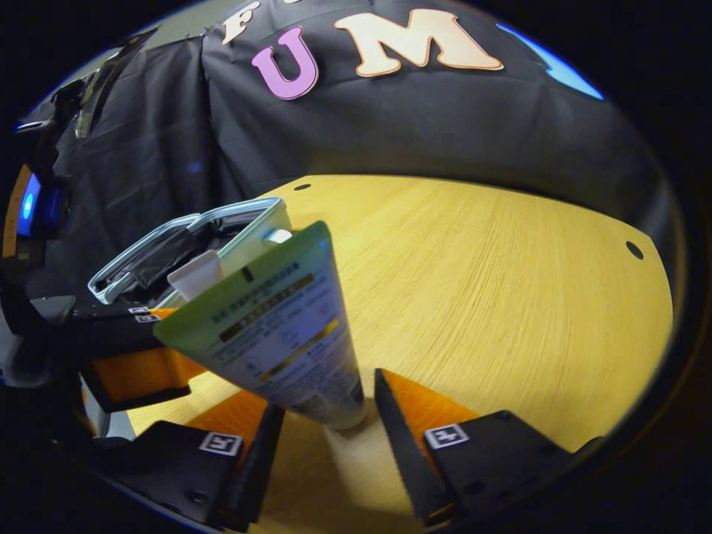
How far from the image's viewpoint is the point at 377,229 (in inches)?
15.09

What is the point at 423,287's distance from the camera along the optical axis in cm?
25.6

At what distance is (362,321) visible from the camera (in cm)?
23.3

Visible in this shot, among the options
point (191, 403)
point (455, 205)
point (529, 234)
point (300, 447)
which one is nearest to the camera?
point (300, 447)

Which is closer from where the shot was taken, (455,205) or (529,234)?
(529,234)

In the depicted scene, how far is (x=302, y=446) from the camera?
0.417 ft

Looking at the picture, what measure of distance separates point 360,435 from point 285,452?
2.37 inches

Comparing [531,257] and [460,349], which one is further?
[531,257]

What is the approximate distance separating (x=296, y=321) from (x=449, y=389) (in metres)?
0.155

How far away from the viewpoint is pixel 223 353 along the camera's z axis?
52mm

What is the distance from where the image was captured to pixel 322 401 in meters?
0.090

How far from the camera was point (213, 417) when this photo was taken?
0.074 meters

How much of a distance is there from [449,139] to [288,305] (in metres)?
0.578

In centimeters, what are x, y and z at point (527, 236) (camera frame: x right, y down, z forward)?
(26.2, -5.4, 29.1)

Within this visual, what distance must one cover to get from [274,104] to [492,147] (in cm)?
68.3

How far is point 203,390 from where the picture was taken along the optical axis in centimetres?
17.8

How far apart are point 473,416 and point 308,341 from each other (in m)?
0.085

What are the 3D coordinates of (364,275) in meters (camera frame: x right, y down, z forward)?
(0.011, 0.012, 0.293)

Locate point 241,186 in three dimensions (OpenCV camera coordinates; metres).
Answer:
(-0.529, -0.441, 0.978)

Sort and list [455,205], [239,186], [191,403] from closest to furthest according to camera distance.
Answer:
[191,403]
[455,205]
[239,186]

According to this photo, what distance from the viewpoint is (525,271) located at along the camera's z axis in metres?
0.238

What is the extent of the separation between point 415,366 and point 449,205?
343 mm

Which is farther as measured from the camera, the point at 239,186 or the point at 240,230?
the point at 239,186
